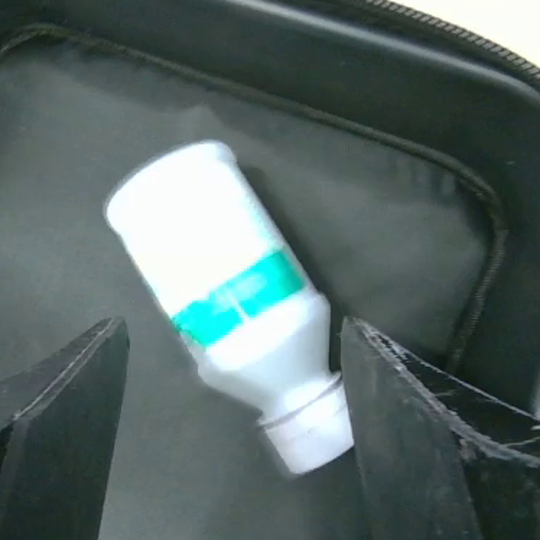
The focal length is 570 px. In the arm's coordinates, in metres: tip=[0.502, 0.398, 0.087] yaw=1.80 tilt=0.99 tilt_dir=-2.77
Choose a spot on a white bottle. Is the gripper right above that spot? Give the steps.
White bottle: pixel (212, 276)
Going straight down, the gripper lands at: (242, 330)
Error right in the image: about -0.009 m
Error up in the image: about 0.015 m
Image right, in the arm's axes = (cos(yaw), sin(yaw)) = (cos(1.80), sin(1.80)) = (-0.227, 0.974)
Image up, in the arm's axes = (-sin(yaw), cos(yaw)) = (-0.974, -0.227)
Move = error right * image right + error up * image up = -0.009 * (-0.227, 0.974) + 0.015 * (-0.974, -0.227) = (-0.013, -0.012) m
Target = tip + move = (0.502, 0.398) + (-0.013, -0.012) = (0.489, 0.386) m
Distance to move = sqrt((-0.013)^2 + (-0.012)^2) = 0.018 m
Lined up (within 0.02 m)? 0.018 < 0.02, so yes
